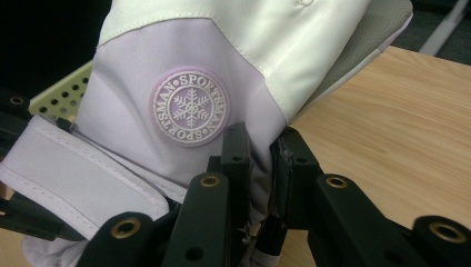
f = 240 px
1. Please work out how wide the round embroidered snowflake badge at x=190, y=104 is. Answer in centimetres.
2.8 cm.
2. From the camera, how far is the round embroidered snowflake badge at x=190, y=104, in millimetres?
92 mm.
